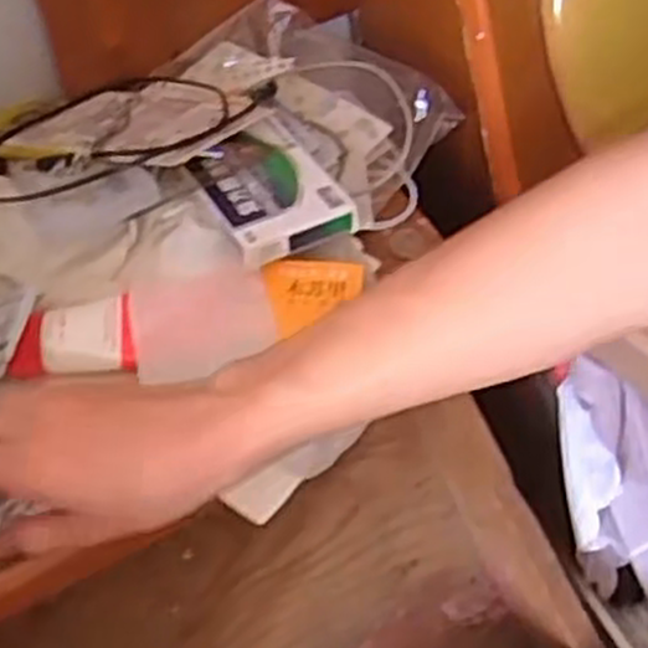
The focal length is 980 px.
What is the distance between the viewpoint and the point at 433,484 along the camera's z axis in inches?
28.62

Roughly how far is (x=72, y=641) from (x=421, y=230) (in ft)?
1.093

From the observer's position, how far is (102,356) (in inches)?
23.03

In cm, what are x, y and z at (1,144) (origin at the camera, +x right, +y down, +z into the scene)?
(-22.7, -12.9, 70.7)

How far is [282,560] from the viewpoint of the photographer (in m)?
0.709

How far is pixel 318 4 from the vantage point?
0.827 metres

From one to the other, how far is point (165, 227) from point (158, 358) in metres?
0.091

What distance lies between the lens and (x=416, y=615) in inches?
27.46

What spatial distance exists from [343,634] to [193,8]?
1.565 ft

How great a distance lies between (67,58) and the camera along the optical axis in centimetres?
75.7

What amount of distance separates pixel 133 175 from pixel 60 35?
0.723 ft

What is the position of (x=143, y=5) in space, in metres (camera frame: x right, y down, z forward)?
(-0.140, -0.247, 0.746)

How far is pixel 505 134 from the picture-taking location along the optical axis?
705mm

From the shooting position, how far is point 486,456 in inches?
25.51

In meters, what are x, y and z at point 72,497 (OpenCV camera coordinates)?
(-0.107, 0.072, 0.453)

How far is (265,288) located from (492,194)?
0.218 meters

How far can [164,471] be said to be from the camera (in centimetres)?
45.2
